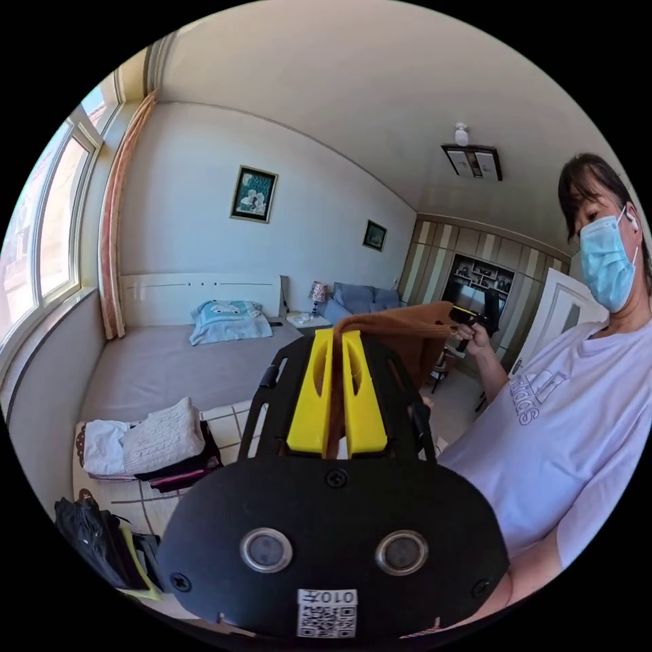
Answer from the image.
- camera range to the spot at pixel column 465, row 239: 3.383 metres
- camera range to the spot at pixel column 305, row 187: 2.266 metres
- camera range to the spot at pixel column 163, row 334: 1.518 metres
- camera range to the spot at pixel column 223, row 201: 1.737 metres
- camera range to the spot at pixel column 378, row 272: 3.963 metres
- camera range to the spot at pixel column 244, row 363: 1.504 metres
